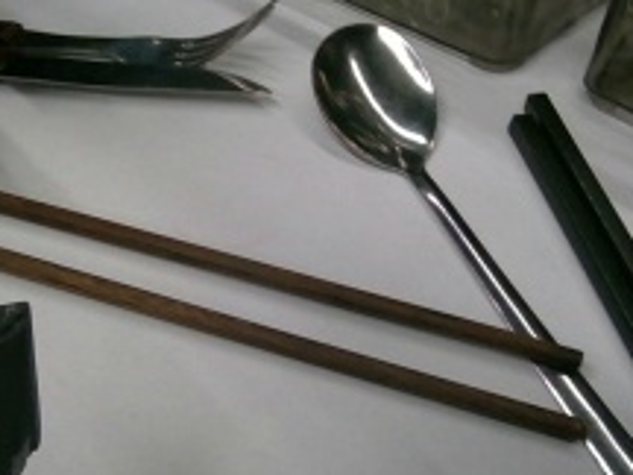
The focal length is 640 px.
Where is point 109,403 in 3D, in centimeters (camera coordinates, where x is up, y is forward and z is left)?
(-3.8, 14.2, 4.8)

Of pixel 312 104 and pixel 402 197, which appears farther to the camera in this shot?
pixel 312 104

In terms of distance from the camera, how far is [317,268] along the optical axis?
16.6 cm

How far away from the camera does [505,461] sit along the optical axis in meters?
0.129

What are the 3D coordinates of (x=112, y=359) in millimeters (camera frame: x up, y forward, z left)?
(-29, 150, 49)

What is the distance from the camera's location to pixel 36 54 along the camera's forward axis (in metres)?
0.235

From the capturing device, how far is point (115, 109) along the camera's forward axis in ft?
0.712

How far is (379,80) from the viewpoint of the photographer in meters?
0.194

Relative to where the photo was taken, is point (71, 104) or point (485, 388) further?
point (71, 104)

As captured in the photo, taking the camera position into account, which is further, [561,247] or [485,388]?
[561,247]

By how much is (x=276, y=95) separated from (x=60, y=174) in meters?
0.075

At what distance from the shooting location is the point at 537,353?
5.65 inches

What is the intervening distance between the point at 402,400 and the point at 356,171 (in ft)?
0.244

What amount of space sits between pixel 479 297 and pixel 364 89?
2.86 inches

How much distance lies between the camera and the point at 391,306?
6.06 inches

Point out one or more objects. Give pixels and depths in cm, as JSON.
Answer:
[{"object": "spoon", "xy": [385, 95], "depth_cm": 19.3}]

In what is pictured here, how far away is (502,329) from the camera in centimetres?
14.8

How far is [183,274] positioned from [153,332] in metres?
0.019
